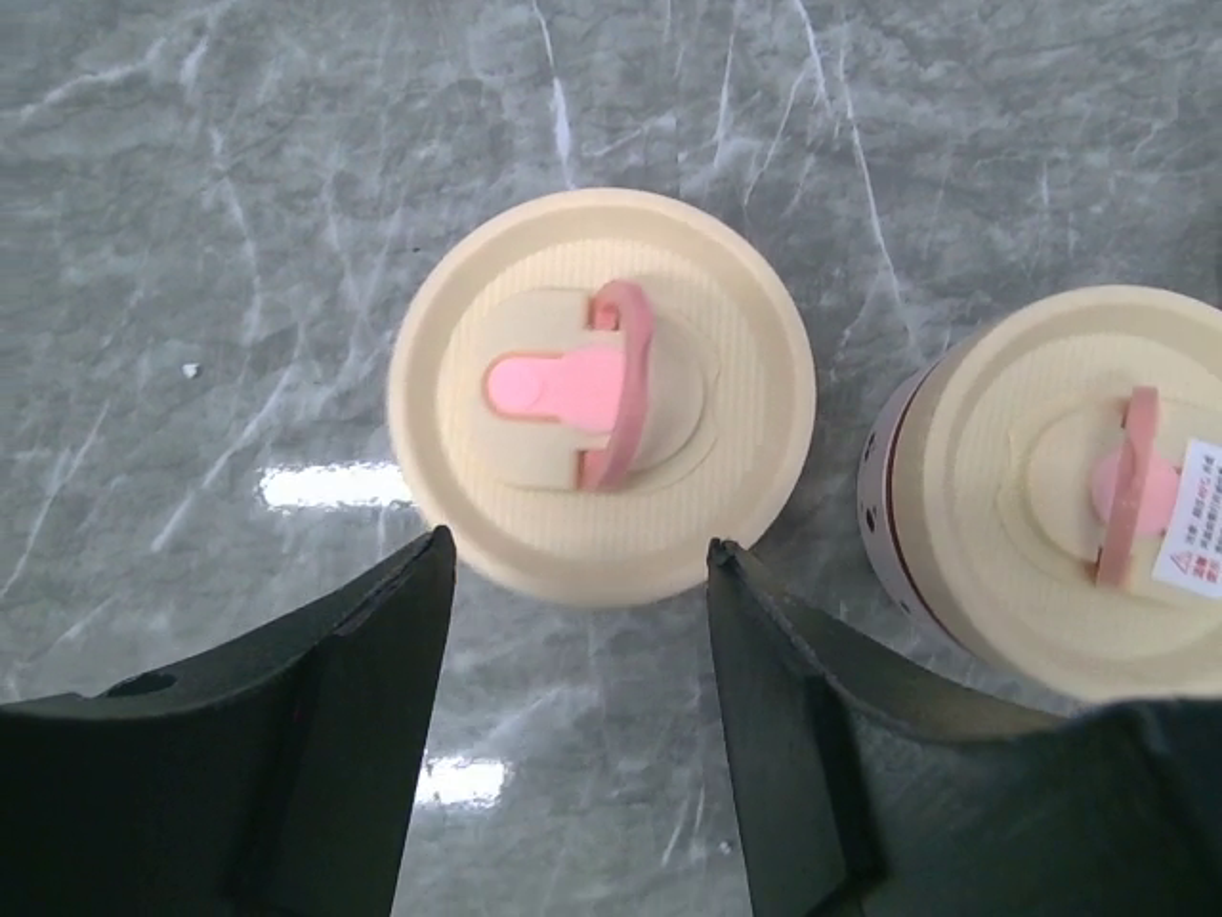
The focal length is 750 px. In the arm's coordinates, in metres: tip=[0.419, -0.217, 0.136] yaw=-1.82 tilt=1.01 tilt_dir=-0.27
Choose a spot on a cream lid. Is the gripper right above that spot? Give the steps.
Cream lid: pixel (489, 472)
Where the gripper would land: (582, 553)
Offset right in the picture ~ -0.026 m
Offset up in the picture ~ 0.021 m
Picture right, in the arm's axes = (cos(yaw), sin(yaw)) = (cos(-1.82), sin(-1.82)) = (-0.247, -0.969)
Picture up, in the arm's axes = (-sin(yaw), cos(yaw)) = (0.969, -0.247)
Move = offset right * picture right + offset up * picture up = -0.026 * (-0.247, -0.969) + 0.021 * (0.969, -0.247) = (0.027, 0.020) m
New position = tip + move = (0.419, -0.217) + (0.027, 0.020) = (0.446, -0.197) m
Length of the move = sqrt(0.027**2 + 0.020**2) = 0.034 m
Lined up (within 0.02 m)? 0.034 >= 0.02, so no
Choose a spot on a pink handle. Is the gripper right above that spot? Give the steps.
Pink handle: pixel (1114, 564)
Where the gripper would land: (582, 553)
Offset right in the picture ~ 0.143 m
Offset up in the picture ~ -0.002 m
Picture right, in the arm's axes = (cos(yaw), sin(yaw)) = (cos(-1.82), sin(-1.82)) = (-0.247, -0.969)
Picture up, in the arm's axes = (-sin(yaw), cos(yaw)) = (0.969, -0.247)
Move = offset right * picture right + offset up * picture up = 0.143 * (-0.247, -0.969) + (-0.002) * (0.969, -0.247) = (-0.037, -0.138) m
New position = tip + move = (0.419, -0.217) + (-0.037, -0.138) = (0.382, -0.355) m
Length of the move = sqrt((-0.037)**2 + (-0.138)**2) = 0.143 m
Lined up (within 0.02 m)? 0.143 >= 0.02, so no
